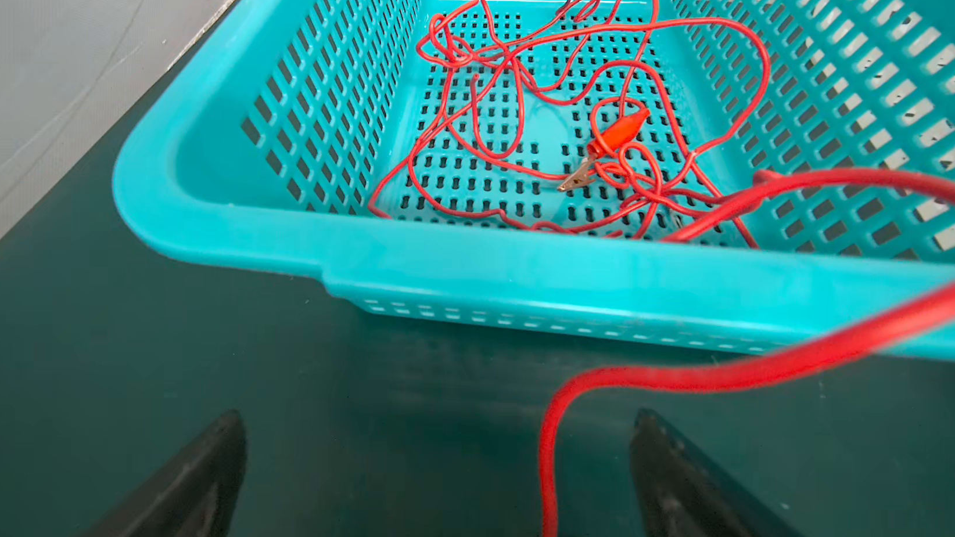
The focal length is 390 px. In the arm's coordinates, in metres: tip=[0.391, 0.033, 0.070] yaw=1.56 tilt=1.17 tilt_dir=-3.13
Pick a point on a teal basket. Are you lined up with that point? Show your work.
Teal basket: pixel (488, 270)
Spot straight below the gripper: (440, 482)
Gap right in the picture ≈ 0.013 m
Gap up in the picture ≈ 0.017 m
Picture right, in the arm's axes = (cos(yaw), sin(yaw)) = (cos(1.56), sin(1.56)) = (0.011, 1.000)
Picture up, in the arm's axes = (-sin(yaw), cos(yaw)) = (-1.000, 0.011)
Move = gap right × picture right + gap up × picture up = 0.013 × (0.011, 1.000) + 0.017 × (-1.000, 0.011) = (-0.017, 0.013) m
Goal = tip + move = (0.391, 0.033) + (-0.017, 0.013) = (0.374, 0.046) m
Distance to move = √((-0.017)² + 0.013²) = 0.021 m
Lined up (within 0.02 m)? 0.021 ≥ 0.02, so no
